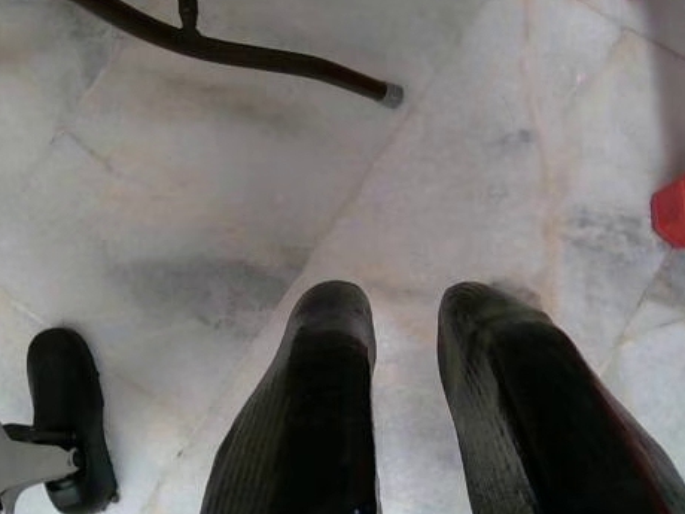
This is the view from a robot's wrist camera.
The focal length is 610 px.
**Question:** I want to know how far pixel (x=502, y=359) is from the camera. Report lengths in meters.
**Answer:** 0.07 m

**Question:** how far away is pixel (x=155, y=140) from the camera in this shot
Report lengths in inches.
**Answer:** 27 in

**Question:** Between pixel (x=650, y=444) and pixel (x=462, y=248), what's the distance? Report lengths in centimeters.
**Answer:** 63 cm

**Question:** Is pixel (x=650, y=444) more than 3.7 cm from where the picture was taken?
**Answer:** yes

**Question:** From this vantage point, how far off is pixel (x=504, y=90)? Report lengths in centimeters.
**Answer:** 72 cm

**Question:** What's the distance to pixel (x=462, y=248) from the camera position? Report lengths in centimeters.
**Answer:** 69 cm

